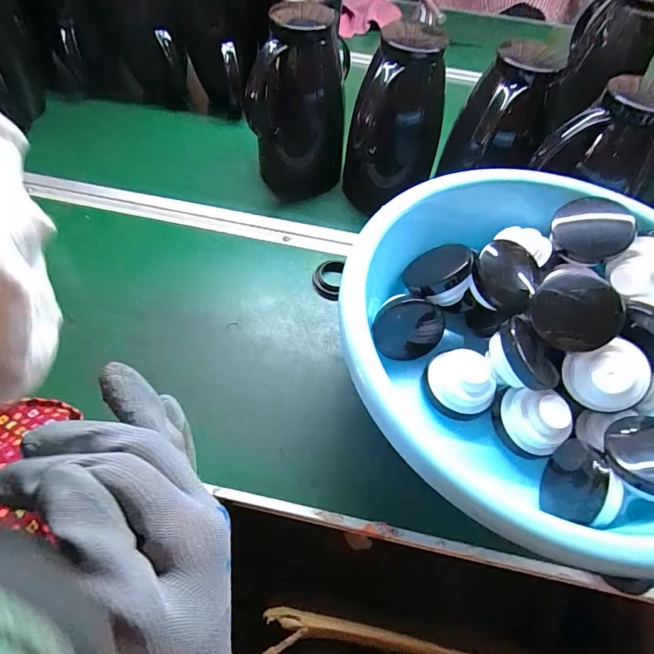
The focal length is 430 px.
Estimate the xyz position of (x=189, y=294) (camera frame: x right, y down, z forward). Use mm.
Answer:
(-174, -42, 539)

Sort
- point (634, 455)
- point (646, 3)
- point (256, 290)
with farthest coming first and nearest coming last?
point (646, 3) > point (256, 290) > point (634, 455)

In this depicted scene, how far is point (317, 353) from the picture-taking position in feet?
1.619

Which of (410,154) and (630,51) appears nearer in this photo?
(410,154)

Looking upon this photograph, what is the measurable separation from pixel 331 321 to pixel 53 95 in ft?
1.941

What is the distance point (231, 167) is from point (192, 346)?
345 millimetres

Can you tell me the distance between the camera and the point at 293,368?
482mm

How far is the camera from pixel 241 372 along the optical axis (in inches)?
18.79

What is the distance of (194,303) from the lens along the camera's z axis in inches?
20.90

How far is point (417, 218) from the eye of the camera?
46.7cm

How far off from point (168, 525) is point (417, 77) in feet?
1.708

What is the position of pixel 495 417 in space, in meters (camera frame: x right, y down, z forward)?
(0.175, 0.094, 0.443)

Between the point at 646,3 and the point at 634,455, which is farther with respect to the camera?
the point at 646,3

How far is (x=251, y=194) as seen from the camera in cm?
68.6

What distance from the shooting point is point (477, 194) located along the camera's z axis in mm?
468

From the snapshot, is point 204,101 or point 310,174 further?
point 204,101

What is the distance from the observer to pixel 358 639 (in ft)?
1.322

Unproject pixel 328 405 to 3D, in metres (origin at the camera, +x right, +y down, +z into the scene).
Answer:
(0.002, 0.085, 0.460)

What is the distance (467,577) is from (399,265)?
22.10 inches

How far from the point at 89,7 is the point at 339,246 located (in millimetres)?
518

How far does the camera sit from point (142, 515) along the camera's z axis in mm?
175

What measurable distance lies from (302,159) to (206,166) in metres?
0.169

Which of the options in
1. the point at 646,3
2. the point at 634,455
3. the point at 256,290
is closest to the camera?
the point at 634,455
